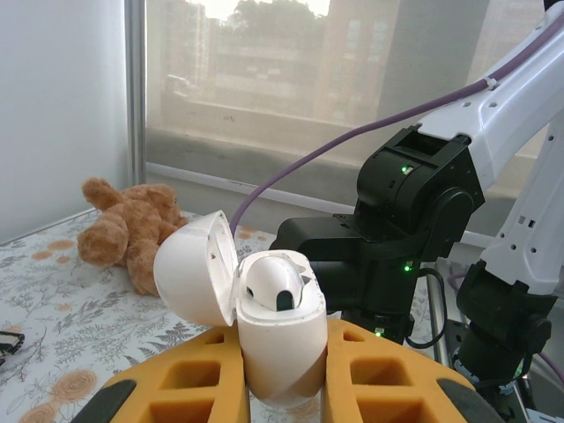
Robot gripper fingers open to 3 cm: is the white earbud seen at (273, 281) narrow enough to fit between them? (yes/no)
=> yes
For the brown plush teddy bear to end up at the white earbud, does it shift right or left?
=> right
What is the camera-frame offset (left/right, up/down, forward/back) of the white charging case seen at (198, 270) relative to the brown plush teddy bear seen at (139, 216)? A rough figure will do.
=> 22 cm to the right, then 0 cm down, then 52 cm back
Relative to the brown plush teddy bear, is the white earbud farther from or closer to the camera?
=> closer
